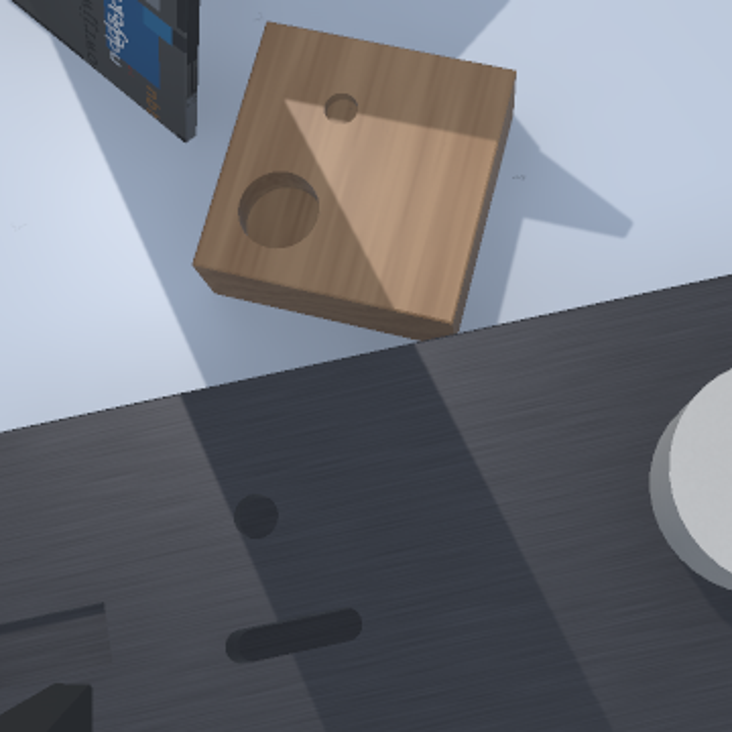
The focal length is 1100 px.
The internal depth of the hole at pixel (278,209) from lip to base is 10 millimeters.
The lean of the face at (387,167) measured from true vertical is 90 degrees.
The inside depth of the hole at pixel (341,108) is 3 millimeters.
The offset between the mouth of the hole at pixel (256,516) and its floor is 6 millimeters.
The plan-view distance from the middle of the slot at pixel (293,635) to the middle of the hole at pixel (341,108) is 124 millimeters.
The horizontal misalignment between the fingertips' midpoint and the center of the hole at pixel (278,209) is 118 millimeters.
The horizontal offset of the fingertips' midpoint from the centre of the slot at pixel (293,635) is 37 millimeters.
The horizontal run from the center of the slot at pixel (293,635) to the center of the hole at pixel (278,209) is 98 millimeters.
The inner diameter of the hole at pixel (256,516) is 9 millimeters.
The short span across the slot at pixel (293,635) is 7 millimeters.
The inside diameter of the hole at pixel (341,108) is 8 millimeters.
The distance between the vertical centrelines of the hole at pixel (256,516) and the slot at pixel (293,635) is 26 millimeters.
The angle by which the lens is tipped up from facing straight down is 14 degrees.
